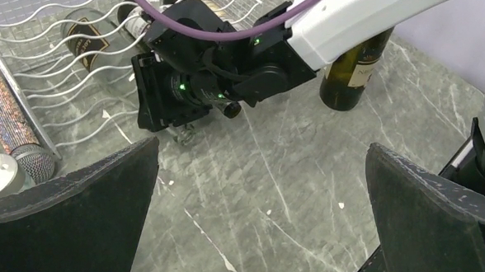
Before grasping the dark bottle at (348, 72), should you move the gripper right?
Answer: yes
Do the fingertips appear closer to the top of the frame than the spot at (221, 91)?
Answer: no
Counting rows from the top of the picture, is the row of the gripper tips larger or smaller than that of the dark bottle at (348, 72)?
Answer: larger
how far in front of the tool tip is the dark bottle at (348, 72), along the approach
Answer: 31.6 centimeters
